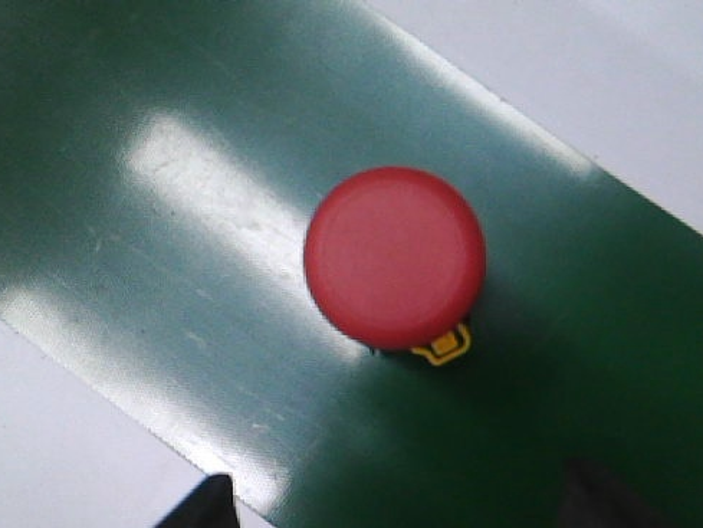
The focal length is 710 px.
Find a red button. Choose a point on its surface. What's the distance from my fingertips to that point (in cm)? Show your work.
Where the fingertips would meet: at (410, 523), depth ≈ 11.7 cm
Red button: at (394, 251), depth ≈ 8.4 cm
Ahead = object depth - fingertip depth = 8.4 - 11.7 = -3.3 cm
Right of the fingertips ≈ -0.3 cm
Down from the fingertips ≈ -4.1 cm
Total distance = sqrt(ahead^2 + right^2 + down^2) = sqrt((-3.3)^2 + (-0.3)^2 + (-4.1)^2) = 5.3 cm
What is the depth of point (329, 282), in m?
0.09
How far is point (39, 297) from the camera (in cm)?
22.6
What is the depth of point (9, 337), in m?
0.30
